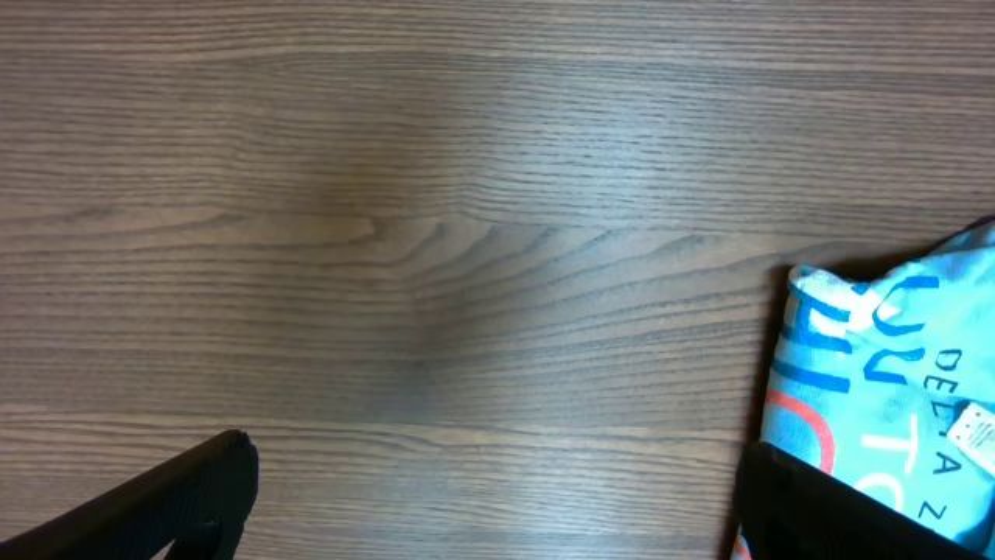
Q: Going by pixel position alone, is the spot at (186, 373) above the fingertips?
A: Yes.
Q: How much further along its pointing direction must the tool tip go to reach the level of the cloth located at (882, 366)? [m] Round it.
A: In the gripper's forward direction, the gap from the tips to the cloth located at (882, 366) measures 0.15 meters.
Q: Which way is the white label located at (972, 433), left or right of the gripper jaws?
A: For alignment with the white label located at (972, 433), the direction of travel is right.
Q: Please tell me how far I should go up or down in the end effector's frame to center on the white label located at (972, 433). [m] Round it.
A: The up/down move of the end effector in its own frame that lines it up with the white label located at (972, 433) is 0.12 meters down.
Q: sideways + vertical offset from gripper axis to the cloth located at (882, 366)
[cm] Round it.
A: Aligning the claw with the cloth located at (882, 366) in gripper coordinates takes 20 centimeters right and 8 centimeters down.
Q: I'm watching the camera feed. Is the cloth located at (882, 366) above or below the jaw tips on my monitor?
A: The cloth located at (882, 366) appears above the jaw tips in the picture.
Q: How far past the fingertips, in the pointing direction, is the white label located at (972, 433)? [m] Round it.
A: For the fingertips to be even with the white label located at (972, 433), the arm must advance 0.14 meters.
